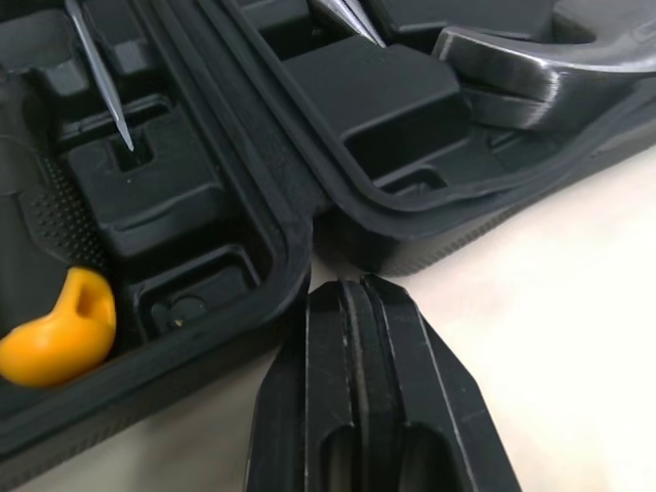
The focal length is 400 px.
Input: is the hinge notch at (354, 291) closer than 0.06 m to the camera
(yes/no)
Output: no
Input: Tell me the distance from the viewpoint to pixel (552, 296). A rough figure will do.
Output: roughly 10 cm
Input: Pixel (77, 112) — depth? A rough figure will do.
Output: roughly 11 cm
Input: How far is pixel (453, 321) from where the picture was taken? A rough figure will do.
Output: roughly 10 cm
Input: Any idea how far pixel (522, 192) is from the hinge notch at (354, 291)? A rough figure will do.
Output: roughly 4 cm
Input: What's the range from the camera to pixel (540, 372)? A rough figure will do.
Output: roughly 9 cm
